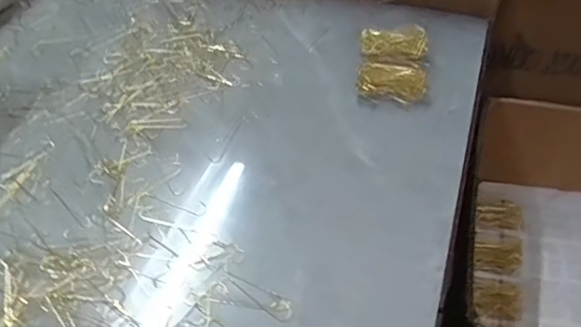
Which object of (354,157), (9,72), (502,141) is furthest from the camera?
(502,141)

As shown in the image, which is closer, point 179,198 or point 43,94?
point 179,198

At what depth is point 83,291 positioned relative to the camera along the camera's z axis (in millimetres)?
433

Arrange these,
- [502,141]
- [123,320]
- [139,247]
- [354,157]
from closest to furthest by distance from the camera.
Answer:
[123,320], [139,247], [354,157], [502,141]

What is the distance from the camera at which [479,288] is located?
2.298 ft

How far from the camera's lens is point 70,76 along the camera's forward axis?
63.5cm

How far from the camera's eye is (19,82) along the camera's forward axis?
0.630 meters

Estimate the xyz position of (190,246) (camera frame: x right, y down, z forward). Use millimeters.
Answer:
(-83, 69, 461)

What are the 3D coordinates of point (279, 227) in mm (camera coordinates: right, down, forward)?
(-9, 55, 476)

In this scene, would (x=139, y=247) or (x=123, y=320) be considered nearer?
(x=123, y=320)

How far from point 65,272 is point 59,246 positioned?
2.9 centimetres

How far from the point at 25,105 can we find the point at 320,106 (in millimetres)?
319

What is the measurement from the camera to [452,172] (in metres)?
0.512

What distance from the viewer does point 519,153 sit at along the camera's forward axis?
74.5 centimetres

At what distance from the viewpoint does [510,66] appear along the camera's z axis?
0.754 meters

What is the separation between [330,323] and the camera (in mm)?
411

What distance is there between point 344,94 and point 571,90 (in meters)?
0.377

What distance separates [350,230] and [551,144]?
0.398 meters

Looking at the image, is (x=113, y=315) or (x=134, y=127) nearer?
(x=113, y=315)

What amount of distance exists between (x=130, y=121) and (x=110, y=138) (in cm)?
3.1

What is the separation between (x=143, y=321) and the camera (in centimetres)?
41.5

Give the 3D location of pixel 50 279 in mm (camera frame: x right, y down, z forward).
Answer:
(-192, 93, 442)
